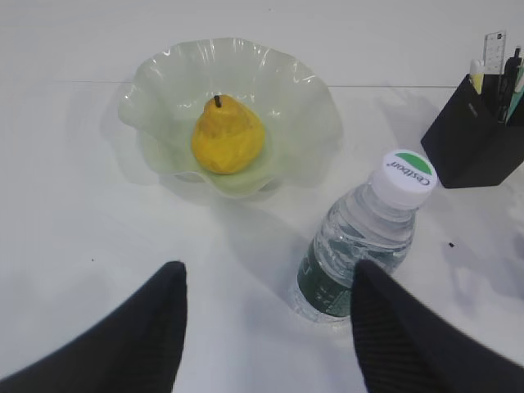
### Would the left-right distance between the bottle at column 370, row 223 and the yellow pear start shrinking if the bottle at column 370, row 223 rolled toward the right of the picture?
no

### An arm moving in from the image's left side grabs the first object it reaches horizontally. Which is it, the bottle at column 370, row 223 or the yellow pear?
the yellow pear

### Which side of centre, right or left, is the only one the part of the pen holder at column 473, row 151 is absent from?
left

### If the gripper traveled in a straight line from the camera to each object, which trip would be shorter, the bottle at column 370, row 223 or the yellow pear?
the bottle

